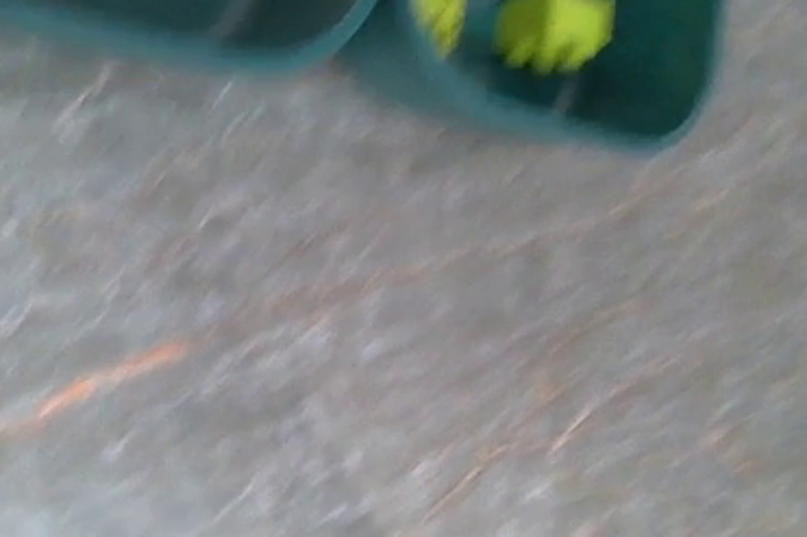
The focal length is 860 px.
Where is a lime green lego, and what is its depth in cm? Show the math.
Pixel: (555, 25)
Edges: (497, 27), (612, 27)
Apparent size = 612 - 497 = 115 px
Real size: about 4.7 cm
Distance = focal length * real size / apparent size = 860 * 4.7 / 115 = 35.1 cm
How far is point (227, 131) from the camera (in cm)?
30.4
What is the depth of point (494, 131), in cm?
36.5
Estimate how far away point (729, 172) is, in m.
0.457
